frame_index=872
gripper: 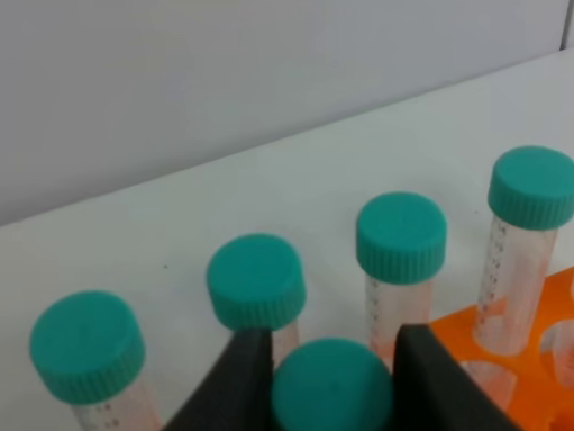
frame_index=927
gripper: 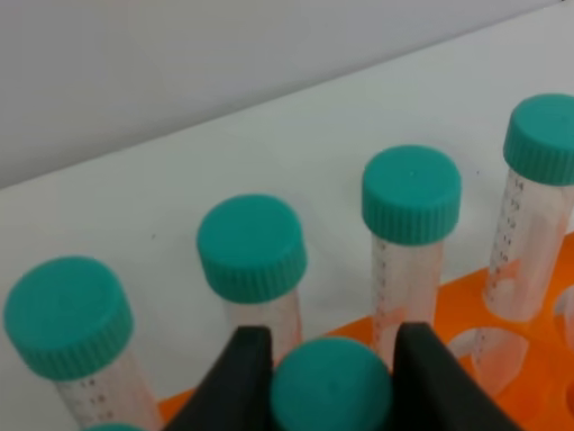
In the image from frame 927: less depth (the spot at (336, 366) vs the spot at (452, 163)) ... The spot at (336, 366).
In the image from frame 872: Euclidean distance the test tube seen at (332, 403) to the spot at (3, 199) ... 29.2 centimeters.
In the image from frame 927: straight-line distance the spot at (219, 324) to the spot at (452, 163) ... 15.2 centimeters.
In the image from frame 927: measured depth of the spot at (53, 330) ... 12.1 centimeters.
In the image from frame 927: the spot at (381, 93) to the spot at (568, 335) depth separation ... 14.6 centimeters.
